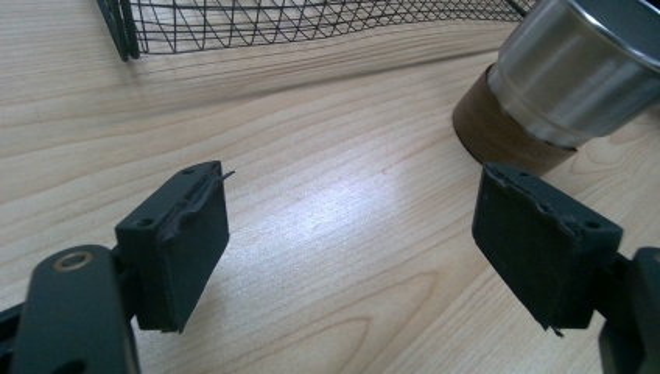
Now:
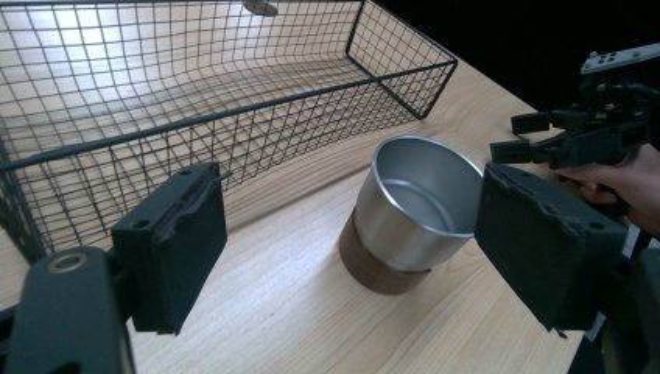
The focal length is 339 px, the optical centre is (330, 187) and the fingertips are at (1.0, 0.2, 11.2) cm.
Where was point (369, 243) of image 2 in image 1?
[515, 100]
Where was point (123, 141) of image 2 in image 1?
out of view
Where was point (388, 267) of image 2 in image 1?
[528, 134]
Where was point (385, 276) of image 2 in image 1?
[521, 149]
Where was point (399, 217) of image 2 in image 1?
[594, 41]
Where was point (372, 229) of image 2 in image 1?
[535, 74]
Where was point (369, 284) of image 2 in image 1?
[494, 160]
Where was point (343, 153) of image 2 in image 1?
[451, 35]
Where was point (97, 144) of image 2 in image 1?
out of view
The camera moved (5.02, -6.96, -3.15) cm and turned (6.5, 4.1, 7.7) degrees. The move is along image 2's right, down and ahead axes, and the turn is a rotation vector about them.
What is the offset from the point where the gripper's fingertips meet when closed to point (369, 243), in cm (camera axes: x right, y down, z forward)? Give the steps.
In image 1: (515, 100)
Lens distortion: small
Corrected for the turn = (515, 100) rotated by (-6.5, -4.1, -7.7) degrees = (471, 121)
Parallax in y = 121 - 243 = -122 px
Pixels from centre = 121 - 187 = -66 px
Depth = (focal length · move down - pixels from centre · move ahead) / parallax = (339 · (-6.96) - (-66) · (-3.15)) / (-122) = (-2359.44 - 207.9) / (-122) = -2567.34 / (-122) = 21.0 cm
Right of the camera = (x - centre x) · depth / focal length = (369 - 330) · 21.0 / 339 = 2.4 cm
Down from the camera = (y - centre y) · depth / focal length = (243 - 187) · 21.0 / 339 = 3.5 cm
From the fingertips = (right, down, depth) - fingertips = (2.4, 3.5, 21.0) - (1.0, 0.2, 11.2) = (1.4, 3.3, 9.8) cm
Between the fingers? no
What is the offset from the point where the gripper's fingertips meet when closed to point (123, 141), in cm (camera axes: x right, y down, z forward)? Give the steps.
In image 1: out of view, so can't triangulate
Depth ≈ 15.7 cm
Right of the camera = (x - centre x) · depth / focal length = (123 - 330) · 15.7 / 339 = -9.6 cm
Down from the camera = (y - centre y) · depth / focal length = (141 - 187) · 15.7 / 339 = -2.1 cm
From the fingertips = (right, down, depth) - fingertips = (-9.6, -2.1, 15.7) - (1.0, 0.2, 11.2) = (-10.6, -2.3, 4.5) cm
Between the fingers? no
